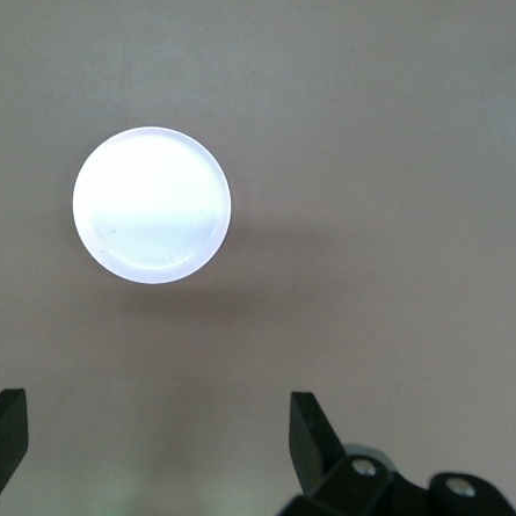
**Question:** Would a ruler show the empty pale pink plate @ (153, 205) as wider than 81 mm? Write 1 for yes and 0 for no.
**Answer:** 1

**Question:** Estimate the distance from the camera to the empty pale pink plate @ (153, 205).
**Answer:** 542 mm.

